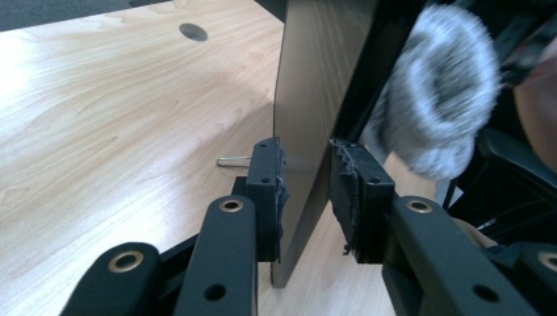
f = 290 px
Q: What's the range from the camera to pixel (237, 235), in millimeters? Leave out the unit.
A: 63
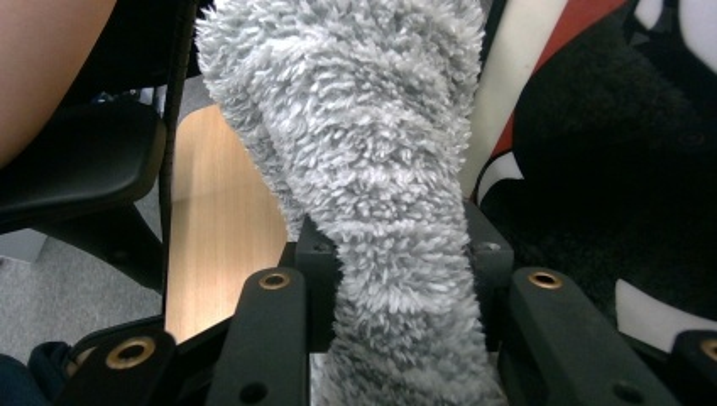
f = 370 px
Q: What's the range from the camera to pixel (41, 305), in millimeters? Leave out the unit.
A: 1111
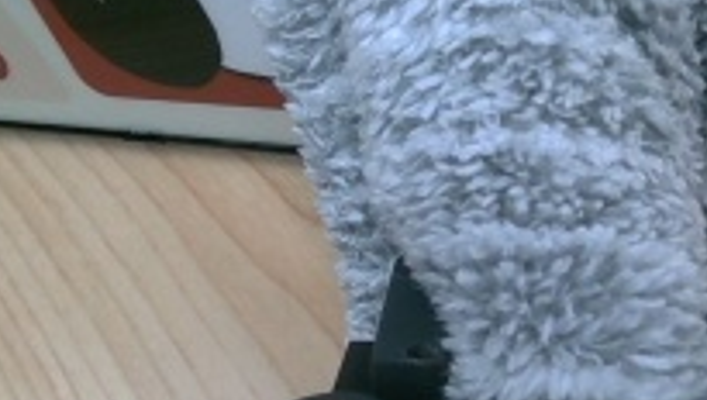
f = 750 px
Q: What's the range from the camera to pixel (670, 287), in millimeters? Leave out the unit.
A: 71
